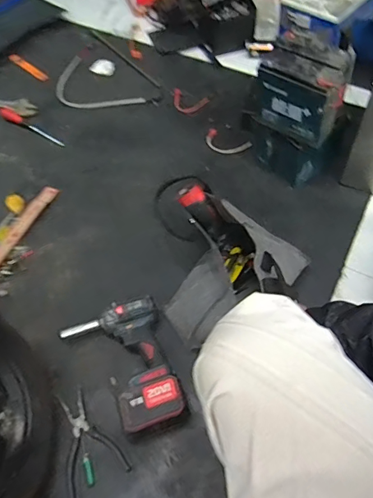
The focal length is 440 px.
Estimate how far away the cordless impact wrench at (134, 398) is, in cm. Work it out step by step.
Edges: (110, 306), (170, 424)
True size parallel to the image plane: about 26.1 cm
Size in pixels = sqrt((170 - 110)^2 + (424 - 306)^2) = 132 px
Depth = focal length * true size / size in pixels = 440 * 26.1 / 132 = 87.0 cm
